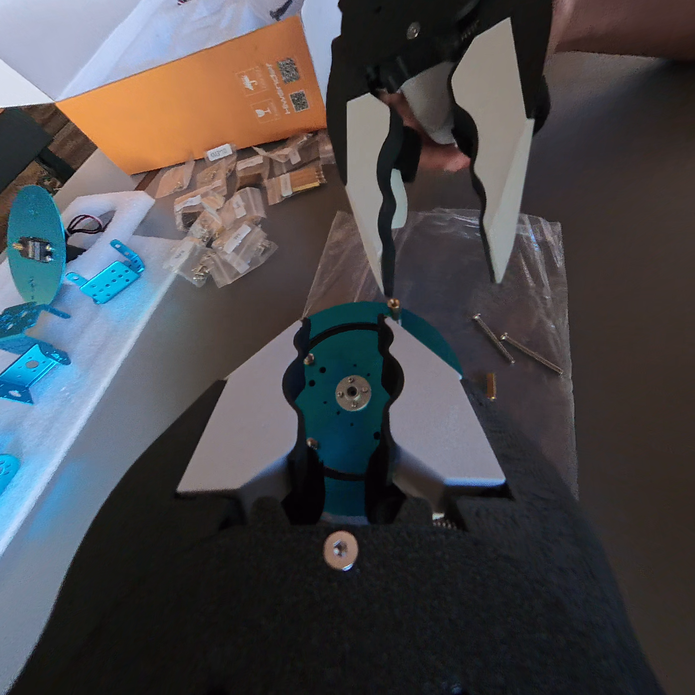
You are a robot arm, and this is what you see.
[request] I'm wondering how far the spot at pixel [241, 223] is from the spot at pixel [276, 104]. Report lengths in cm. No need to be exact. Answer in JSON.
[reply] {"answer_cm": 13}
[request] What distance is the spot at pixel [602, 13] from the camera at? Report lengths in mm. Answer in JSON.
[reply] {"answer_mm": 192}
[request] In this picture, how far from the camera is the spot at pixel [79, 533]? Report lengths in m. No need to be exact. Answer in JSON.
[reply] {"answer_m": 0.19}
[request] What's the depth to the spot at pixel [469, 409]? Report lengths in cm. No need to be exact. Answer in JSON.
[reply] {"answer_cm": 8}
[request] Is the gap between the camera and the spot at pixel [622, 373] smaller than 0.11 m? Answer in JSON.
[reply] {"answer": false}
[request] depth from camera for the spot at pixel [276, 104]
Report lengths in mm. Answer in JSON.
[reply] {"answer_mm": 294}
